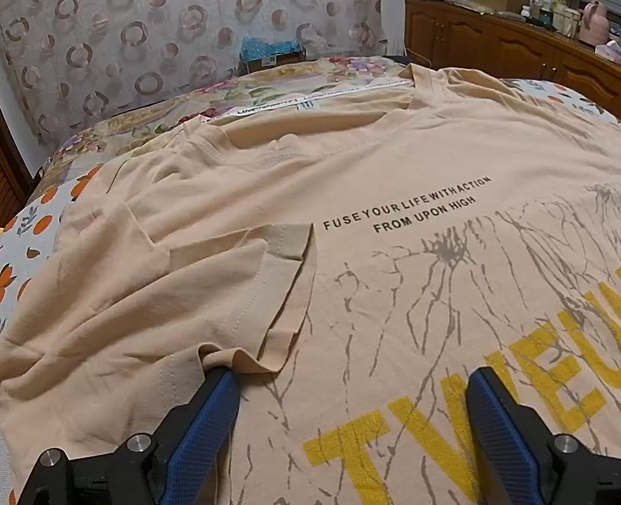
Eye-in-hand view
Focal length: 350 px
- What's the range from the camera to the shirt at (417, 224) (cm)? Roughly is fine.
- 17 centimeters
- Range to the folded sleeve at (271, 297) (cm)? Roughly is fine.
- 14 centimeters
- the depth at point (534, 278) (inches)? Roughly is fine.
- 5 inches
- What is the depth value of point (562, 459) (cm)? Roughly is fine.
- 5 centimeters
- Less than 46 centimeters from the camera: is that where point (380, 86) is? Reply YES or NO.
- YES
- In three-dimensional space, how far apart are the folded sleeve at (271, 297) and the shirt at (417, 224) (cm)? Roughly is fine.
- 8 centimeters
